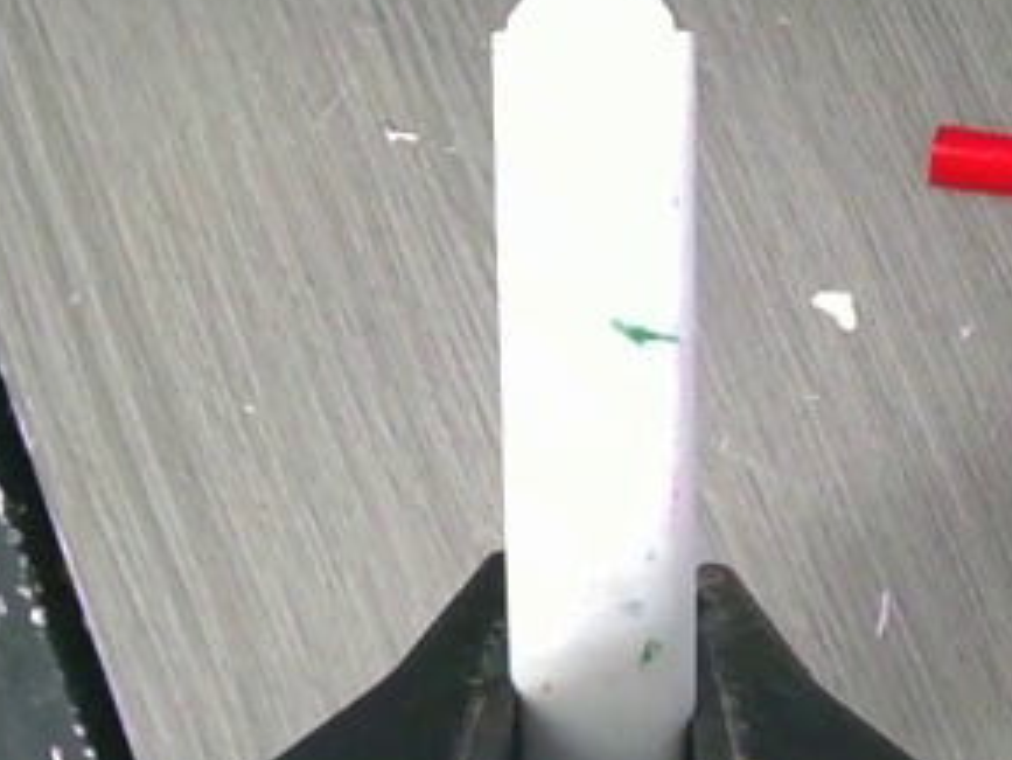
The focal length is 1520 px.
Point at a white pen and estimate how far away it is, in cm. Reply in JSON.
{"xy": [593, 50], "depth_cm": 9.2}
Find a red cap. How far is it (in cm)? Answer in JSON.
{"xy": [985, 162], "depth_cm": 30.7}
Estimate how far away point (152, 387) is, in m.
0.356
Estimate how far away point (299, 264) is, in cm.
34.9
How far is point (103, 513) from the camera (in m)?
0.358
